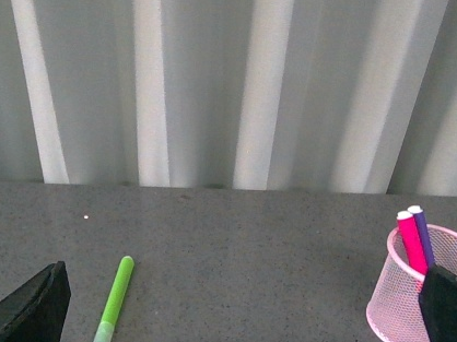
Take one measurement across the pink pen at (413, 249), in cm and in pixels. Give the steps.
Real size ≈ 5.7 cm
Endpoints: (403, 211), (420, 272)
Apparent size = √((420 − 403)² + (272 − 211)²) = 63 px
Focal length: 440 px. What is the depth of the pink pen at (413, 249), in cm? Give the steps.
Distance = focal length × real size / apparent size = 440 × 5.7 / 63 = 39.8 cm
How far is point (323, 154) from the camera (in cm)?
69.0
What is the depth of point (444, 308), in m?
0.09
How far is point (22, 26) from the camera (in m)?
0.52
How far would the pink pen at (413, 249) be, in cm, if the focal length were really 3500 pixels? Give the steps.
Distance = focal length × real size / apparent size = 3500 × 5.7 / 63 = 316.7 cm
